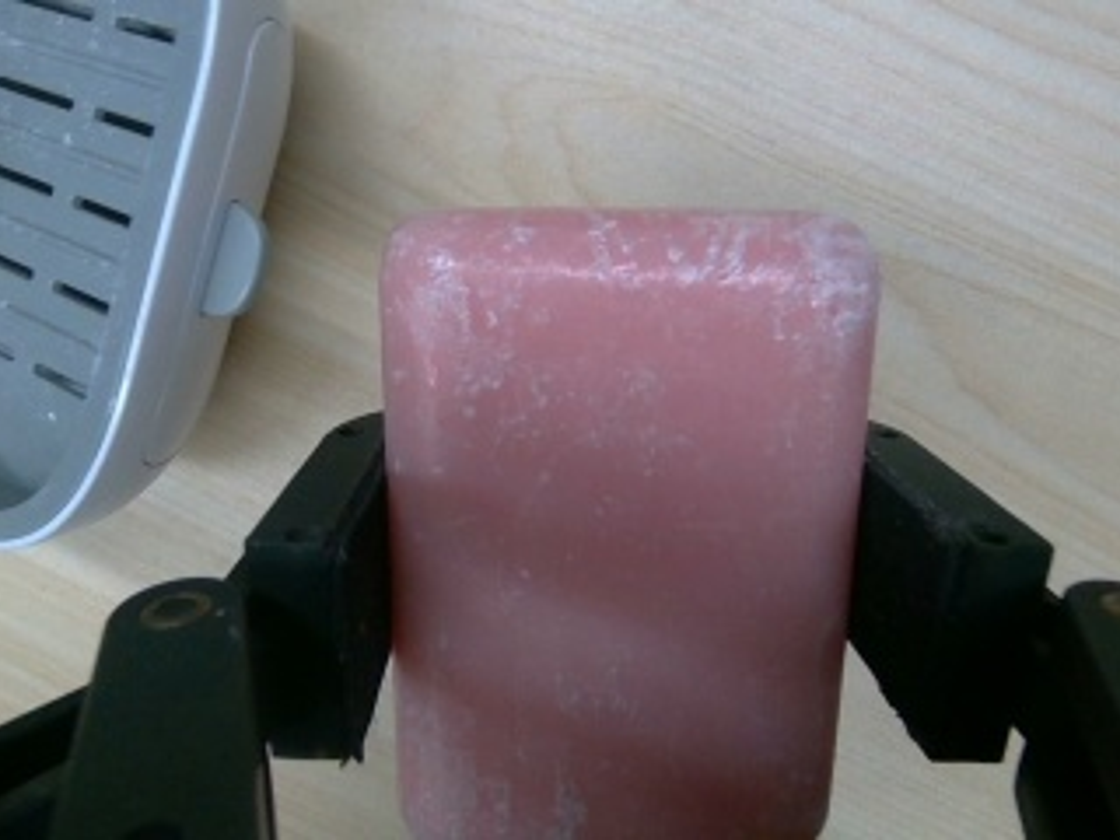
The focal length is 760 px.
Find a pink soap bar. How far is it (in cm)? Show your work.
Pixel: (624, 351)
Opposite edges: (393, 525), (852, 525)
Size in the image = 852 − 393 = 459 px
Actual size ≈ 4.9 cm
Depth = focal length × actual size / size in the image = 760 × 4.9 / 459 = 8.1 cm
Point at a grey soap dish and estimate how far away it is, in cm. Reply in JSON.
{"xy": [64, 131], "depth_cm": 14.2}
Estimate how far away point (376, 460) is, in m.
0.088
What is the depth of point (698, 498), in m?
0.078
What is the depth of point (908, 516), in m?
0.078
